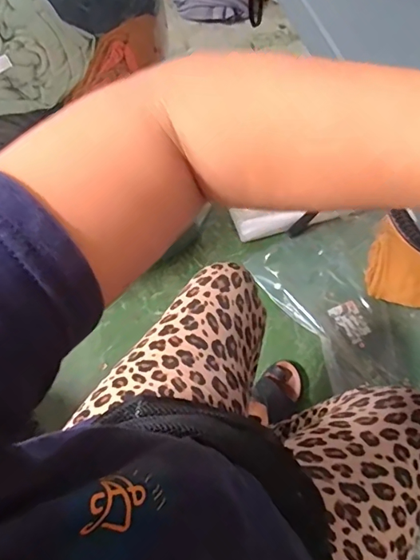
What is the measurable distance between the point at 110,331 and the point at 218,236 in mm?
363

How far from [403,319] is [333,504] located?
2.229ft

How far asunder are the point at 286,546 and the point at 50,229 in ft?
0.89

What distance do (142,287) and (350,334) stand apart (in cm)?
51.3

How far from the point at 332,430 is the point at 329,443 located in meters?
0.02

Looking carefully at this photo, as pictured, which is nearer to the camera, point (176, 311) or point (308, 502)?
point (308, 502)

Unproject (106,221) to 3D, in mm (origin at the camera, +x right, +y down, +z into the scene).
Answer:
(-42, -24, 188)

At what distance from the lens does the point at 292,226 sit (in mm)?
1177

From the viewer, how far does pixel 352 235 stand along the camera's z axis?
1183mm

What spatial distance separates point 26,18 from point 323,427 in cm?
62.4

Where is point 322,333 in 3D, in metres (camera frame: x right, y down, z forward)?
(0.264, 0.124, 1.085)

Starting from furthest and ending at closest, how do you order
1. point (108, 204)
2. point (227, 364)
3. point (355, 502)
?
point (227, 364) → point (355, 502) → point (108, 204)

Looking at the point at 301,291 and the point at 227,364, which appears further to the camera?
the point at 301,291

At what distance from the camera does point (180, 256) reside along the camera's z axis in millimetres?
1187

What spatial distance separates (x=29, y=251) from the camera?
0.17 m

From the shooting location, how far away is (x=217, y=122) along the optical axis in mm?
198

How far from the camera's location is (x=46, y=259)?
168 mm

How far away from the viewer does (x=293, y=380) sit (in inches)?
40.42

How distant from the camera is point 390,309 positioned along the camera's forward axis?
1106 mm

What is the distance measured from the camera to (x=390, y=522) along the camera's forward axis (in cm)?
50.3

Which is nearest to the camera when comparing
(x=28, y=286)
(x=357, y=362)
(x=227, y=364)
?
(x=28, y=286)

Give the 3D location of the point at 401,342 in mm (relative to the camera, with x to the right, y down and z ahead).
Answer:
(439, 142, 1068)

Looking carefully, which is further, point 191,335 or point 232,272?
point 232,272
